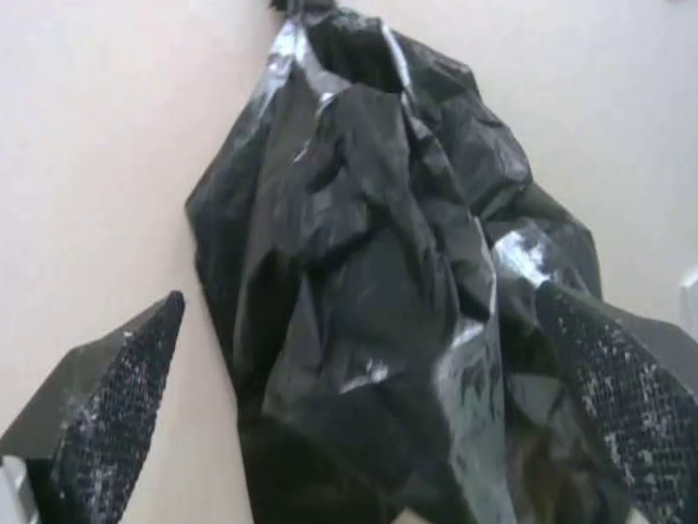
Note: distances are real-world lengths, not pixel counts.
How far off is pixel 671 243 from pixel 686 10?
0.22m

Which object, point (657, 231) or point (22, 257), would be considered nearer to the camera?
point (22, 257)

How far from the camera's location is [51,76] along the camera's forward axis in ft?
0.91

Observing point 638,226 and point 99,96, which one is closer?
point 99,96

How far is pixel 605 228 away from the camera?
543mm

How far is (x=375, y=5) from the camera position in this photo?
38.3 centimetres

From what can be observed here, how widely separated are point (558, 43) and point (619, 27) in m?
0.10

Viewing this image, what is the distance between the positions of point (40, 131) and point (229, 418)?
207 millimetres

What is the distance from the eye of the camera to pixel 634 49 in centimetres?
52.7

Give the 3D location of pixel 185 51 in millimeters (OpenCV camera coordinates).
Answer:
(-119, -115, 313)

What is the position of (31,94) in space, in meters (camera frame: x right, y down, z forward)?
(-0.206, -0.082, 0.272)

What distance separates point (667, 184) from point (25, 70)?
690 mm

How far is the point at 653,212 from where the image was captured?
1.888ft

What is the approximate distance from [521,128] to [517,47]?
0.201 ft

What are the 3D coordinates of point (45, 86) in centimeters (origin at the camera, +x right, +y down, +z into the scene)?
(-19.9, -8.7, 27.5)

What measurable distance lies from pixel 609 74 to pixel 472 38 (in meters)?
0.20

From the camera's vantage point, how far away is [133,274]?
0.31 metres

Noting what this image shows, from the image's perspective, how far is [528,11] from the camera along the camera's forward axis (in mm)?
452

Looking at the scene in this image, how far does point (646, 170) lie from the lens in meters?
0.56

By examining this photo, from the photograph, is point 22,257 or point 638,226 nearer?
point 22,257

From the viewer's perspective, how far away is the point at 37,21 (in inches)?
10.62
